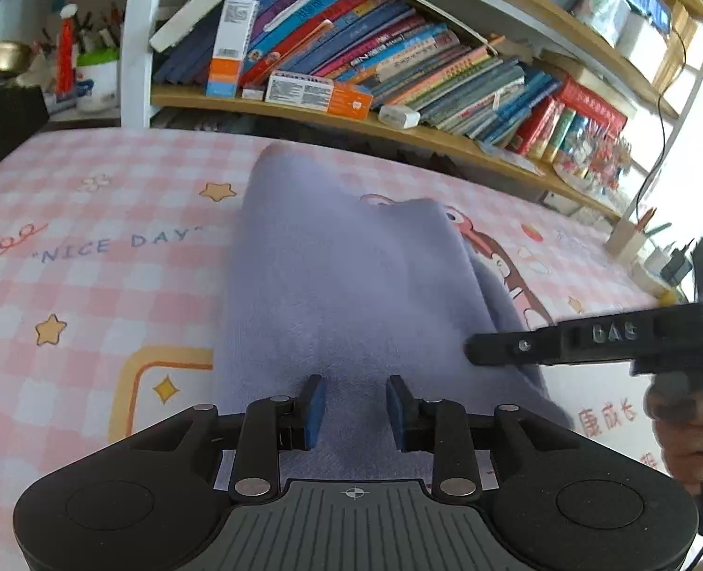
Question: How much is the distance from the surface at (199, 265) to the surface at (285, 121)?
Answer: about 452 millimeters

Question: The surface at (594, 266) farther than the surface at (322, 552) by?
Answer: about 402 millimeters

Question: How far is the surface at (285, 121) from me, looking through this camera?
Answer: about 587 millimeters

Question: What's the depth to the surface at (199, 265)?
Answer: about 238 millimeters

